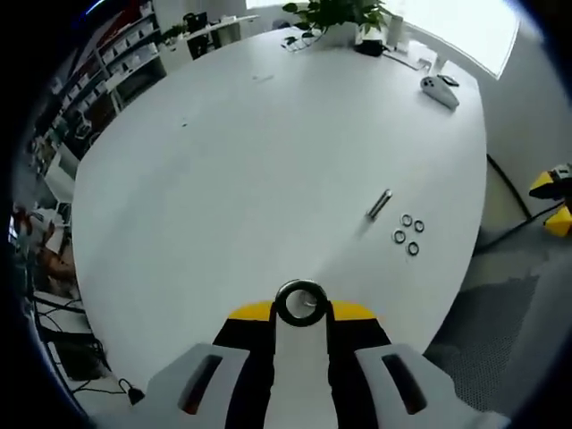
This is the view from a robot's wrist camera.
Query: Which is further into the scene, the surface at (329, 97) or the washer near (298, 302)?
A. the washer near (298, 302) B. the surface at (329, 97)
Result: B. the surface at (329, 97)
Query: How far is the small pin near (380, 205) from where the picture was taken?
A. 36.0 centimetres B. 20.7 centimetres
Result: B. 20.7 centimetres
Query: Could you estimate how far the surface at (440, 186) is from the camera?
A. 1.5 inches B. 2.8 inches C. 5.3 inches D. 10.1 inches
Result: D. 10.1 inches
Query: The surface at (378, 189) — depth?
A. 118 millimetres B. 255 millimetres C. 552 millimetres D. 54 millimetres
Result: B. 255 millimetres
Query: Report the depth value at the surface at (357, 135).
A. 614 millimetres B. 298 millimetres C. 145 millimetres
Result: B. 298 millimetres
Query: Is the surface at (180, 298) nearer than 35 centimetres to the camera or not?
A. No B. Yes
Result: B. Yes
